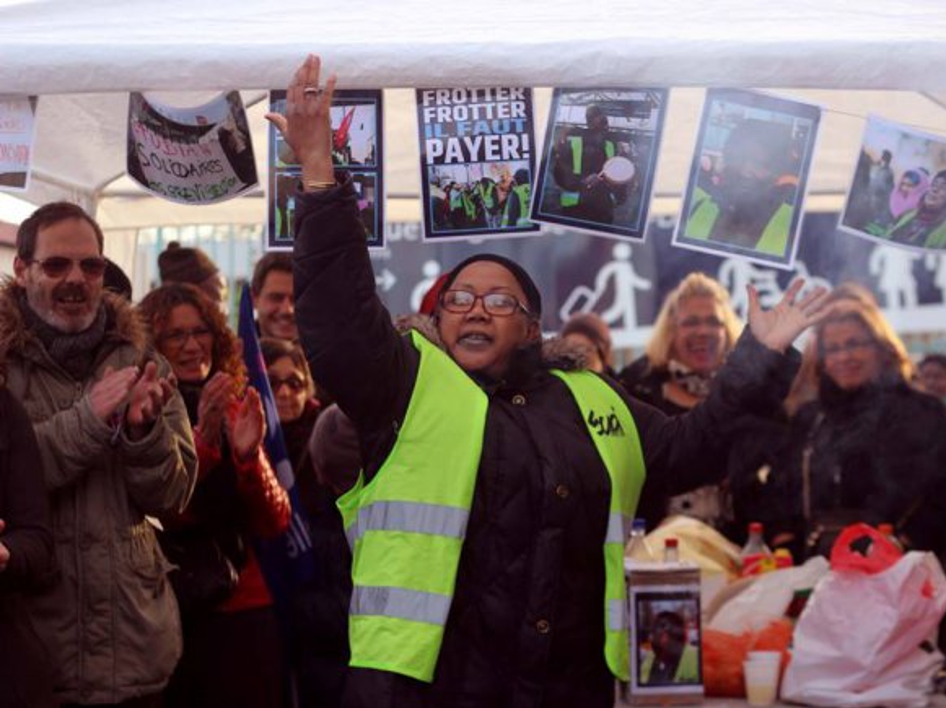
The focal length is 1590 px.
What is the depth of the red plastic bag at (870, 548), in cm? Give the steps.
Endpoints: (830, 551), (903, 551)
Actual span ≈ 24.1 cm
Span in pixels = 903 − 830 = 73 px
Distance from the camera = focal length × actual span / span in pixels = 1590 × 24.1 / 73 = 524.9 cm
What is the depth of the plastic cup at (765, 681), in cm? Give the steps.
Endpoints: (763, 650), (763, 706)
Actual span ≈ 17.9 cm
Span in pixels = 706 − 650 = 56 px
Distance from the camera = focal length × actual span / span in pixels = 1590 × 17.9 / 56 = 508.2 cm
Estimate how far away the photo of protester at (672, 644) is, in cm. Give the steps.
Endpoints: (667, 590), (667, 687)
Actual span ≈ 29.8 cm
Span in pixels = 687 − 590 = 97 px
Distance from the camera = focal length × actual span / span in pixels = 1590 × 29.8 / 97 = 488.5 cm
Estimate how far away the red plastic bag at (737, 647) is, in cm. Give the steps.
Endpoints: (702, 657), (788, 657)
Actual span ≈ 28.2 cm
Span in pixels = 788 − 702 = 86 px
Distance from the camera = focal length × actual span / span in pixels = 1590 × 28.2 / 86 = 521.4 cm
